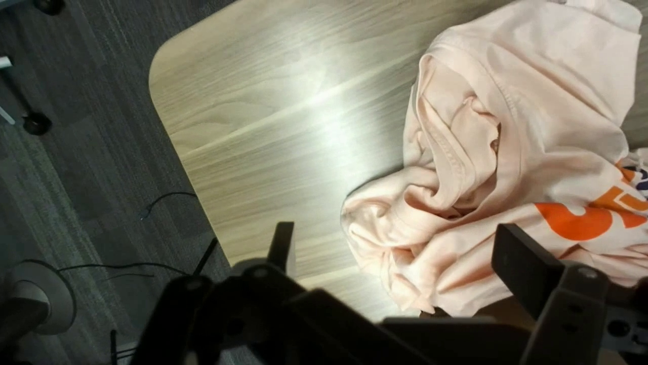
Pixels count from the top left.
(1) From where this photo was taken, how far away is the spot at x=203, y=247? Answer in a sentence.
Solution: The distance from the camera to the spot at x=203, y=247 is 1.278 m.
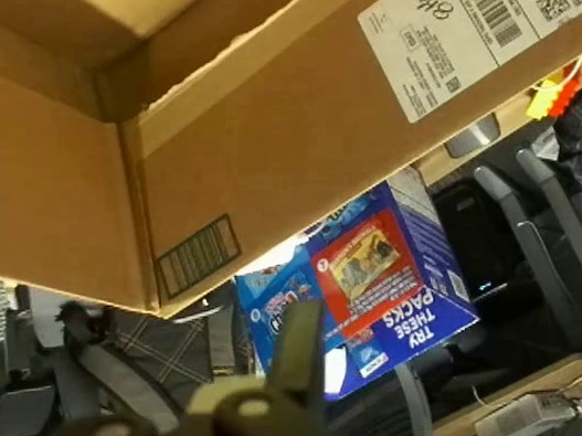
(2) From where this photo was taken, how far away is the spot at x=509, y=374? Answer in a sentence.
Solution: The distance from the camera to the spot at x=509, y=374 is 2.072 m.
